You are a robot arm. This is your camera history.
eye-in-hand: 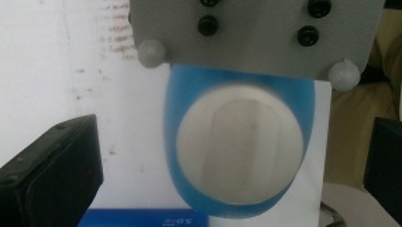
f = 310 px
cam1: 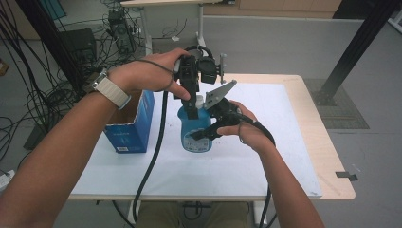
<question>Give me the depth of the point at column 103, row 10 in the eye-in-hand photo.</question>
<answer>337 mm</answer>
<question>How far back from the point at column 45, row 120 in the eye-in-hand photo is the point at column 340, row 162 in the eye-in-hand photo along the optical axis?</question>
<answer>110 mm</answer>
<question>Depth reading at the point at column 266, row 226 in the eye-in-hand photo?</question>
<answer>391 mm</answer>
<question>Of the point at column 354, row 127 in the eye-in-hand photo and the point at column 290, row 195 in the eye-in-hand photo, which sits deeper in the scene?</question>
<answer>the point at column 354, row 127 in the eye-in-hand photo</answer>
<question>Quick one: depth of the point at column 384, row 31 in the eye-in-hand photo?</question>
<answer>436 mm</answer>
